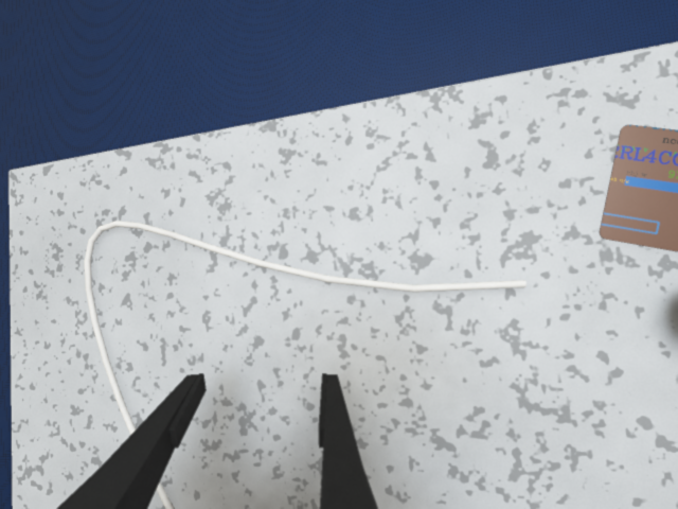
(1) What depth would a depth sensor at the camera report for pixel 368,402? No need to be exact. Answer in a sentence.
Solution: The camera sees pixel 368,402 at a depth of 193 mm.
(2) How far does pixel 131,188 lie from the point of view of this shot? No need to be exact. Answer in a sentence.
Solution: The camera sees pixel 131,188 at a depth of 233 mm.
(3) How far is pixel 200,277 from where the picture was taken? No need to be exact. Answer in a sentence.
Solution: The z-distance from the camera to pixel 200,277 is 218 mm.
